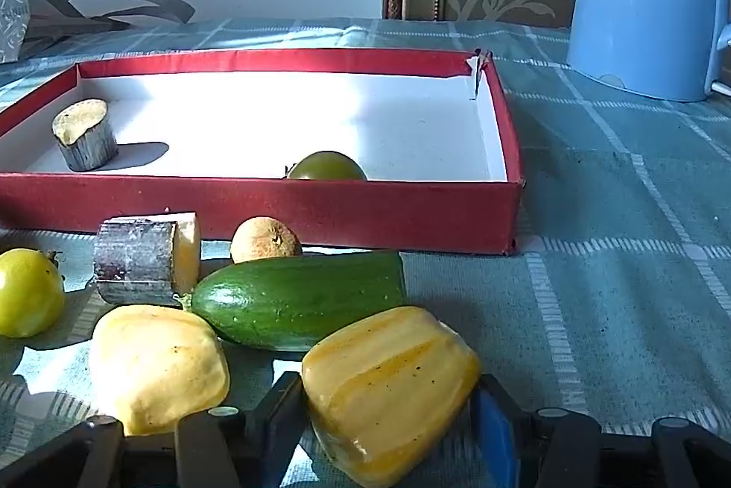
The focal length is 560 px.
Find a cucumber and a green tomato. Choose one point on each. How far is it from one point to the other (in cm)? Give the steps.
Cucumber: at (272, 303), depth ≈ 17.2 cm
Green tomato: at (23, 283), depth ≈ 17.2 cm
Difference across the image ≈ 9.7 cm
Depth difference = 17.2 − 17.2 = 0.0 cm
Total distance = √(difference across the image² + depth difference²) = √(9.7² + 0.0²) = 9.7 cm
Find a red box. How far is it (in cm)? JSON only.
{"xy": [413, 111], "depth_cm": 36.1}
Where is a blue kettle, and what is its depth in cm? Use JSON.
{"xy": [653, 30], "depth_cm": 43.0}
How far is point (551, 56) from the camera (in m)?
0.531
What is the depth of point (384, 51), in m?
0.376
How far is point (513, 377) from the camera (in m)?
0.181
